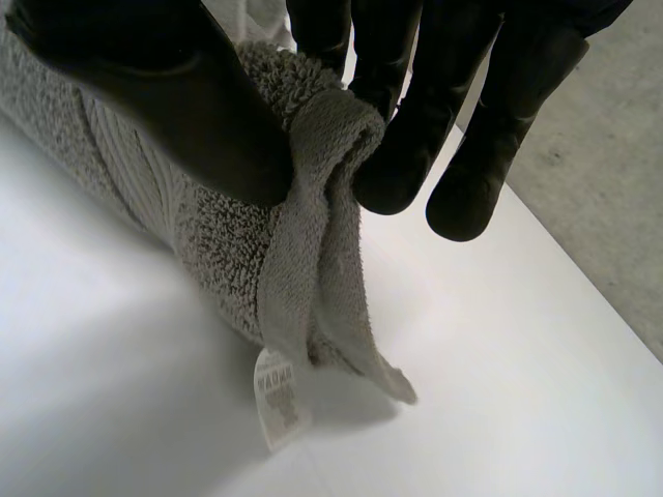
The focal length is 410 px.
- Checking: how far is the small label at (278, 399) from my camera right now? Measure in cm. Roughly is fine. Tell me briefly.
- 20 centimetres or so.
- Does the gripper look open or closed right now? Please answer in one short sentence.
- The gripper looks partly open, with its black fingers spread around the grey cloth.
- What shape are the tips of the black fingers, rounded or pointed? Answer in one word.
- Rounded
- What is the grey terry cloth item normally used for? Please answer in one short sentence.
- It is normally used for drying things, such as hands or skin.
